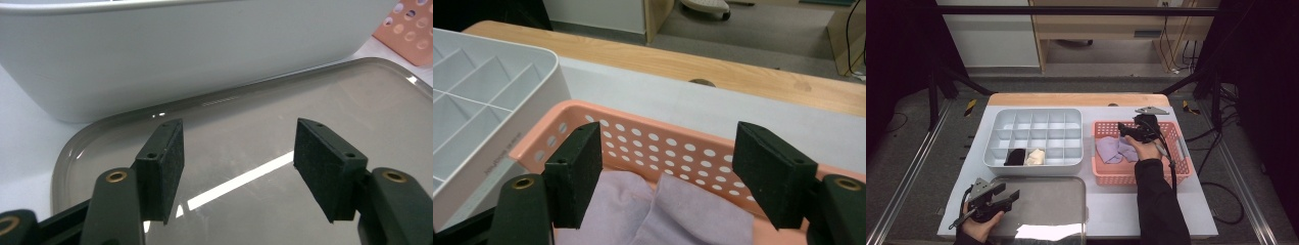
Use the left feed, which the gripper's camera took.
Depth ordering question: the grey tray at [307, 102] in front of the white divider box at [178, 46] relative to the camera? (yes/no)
no
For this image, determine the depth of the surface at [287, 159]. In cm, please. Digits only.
14.7
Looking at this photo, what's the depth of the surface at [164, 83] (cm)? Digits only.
13.9
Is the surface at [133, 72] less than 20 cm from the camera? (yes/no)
yes
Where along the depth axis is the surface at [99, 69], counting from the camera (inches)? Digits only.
4.4
